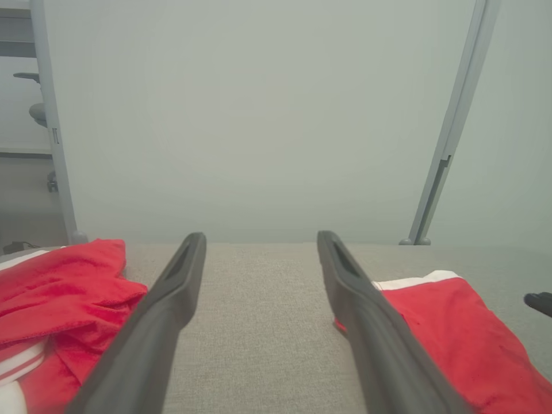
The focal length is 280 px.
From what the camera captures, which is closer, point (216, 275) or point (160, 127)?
point (216, 275)

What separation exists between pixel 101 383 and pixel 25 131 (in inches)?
124.95

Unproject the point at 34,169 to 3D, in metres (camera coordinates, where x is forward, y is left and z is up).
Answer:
(2.087, 1.864, 0.290)

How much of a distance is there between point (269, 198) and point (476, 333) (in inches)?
22.63

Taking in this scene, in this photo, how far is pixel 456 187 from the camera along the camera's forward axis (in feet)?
2.771

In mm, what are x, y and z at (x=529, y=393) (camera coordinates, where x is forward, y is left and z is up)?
(193, -183, -134)

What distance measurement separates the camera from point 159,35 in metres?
0.596

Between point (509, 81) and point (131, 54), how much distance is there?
932 mm

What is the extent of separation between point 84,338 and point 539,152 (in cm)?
116.1

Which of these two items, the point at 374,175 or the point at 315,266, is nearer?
the point at 315,266

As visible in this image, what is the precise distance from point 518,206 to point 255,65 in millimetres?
916

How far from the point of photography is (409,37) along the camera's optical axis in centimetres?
68.0

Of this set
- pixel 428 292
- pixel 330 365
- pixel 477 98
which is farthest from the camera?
pixel 477 98

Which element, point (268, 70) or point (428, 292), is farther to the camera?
point (268, 70)

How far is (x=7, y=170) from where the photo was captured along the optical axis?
6.615ft

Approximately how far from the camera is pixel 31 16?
54.2 centimetres

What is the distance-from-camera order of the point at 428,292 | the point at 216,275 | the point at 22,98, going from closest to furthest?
the point at 428,292 < the point at 216,275 < the point at 22,98

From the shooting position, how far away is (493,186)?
862 millimetres

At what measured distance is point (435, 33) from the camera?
26.99 inches

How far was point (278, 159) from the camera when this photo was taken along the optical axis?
73.3 cm

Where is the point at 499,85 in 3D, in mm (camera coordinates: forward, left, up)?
(752, -584, 318)

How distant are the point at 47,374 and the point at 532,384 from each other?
0.362 meters

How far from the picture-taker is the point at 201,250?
9.7 centimetres
